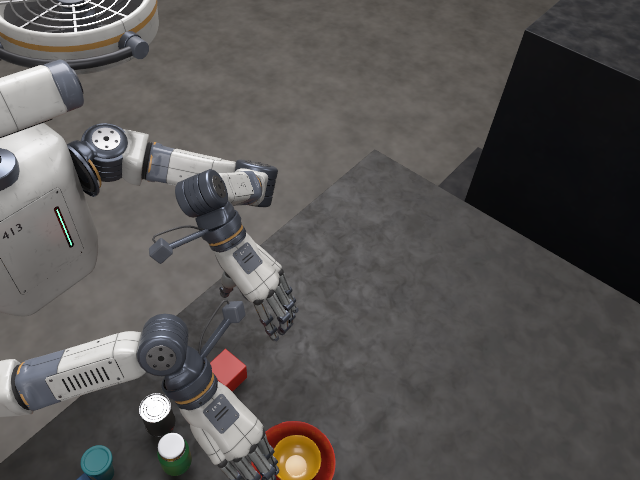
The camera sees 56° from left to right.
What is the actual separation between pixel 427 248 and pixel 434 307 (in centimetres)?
17.2

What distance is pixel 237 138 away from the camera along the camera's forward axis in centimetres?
296.3

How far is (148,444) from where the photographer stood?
1150 mm

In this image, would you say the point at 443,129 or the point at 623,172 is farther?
the point at 443,129

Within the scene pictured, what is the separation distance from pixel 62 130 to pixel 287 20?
1.50 m

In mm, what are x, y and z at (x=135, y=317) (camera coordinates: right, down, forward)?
(-698, 293, 2298)

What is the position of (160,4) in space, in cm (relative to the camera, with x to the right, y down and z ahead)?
(-96.7, -142.7, 368.2)

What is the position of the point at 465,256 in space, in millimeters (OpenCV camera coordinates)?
(355, 40, 1484)

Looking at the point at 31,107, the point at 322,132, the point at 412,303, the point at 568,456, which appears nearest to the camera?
the point at 31,107

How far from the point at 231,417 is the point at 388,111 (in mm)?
2587

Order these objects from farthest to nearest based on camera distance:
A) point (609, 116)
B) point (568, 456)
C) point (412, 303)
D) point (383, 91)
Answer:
1. point (383, 91)
2. point (609, 116)
3. point (412, 303)
4. point (568, 456)

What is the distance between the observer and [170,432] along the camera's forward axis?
1.17 meters

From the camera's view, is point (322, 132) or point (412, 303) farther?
point (322, 132)

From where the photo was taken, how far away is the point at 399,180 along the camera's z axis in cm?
163.7

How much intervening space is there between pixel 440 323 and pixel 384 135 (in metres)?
1.83

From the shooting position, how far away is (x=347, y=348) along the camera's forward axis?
130.4 cm

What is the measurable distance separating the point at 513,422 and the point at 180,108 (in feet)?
7.85

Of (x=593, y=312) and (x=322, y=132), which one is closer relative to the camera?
(x=593, y=312)

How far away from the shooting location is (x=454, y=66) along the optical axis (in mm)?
3451

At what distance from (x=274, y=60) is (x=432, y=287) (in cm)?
231.9

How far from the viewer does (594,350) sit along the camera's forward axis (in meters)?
1.34

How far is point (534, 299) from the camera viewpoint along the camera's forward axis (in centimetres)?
141.4

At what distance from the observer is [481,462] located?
3.821ft
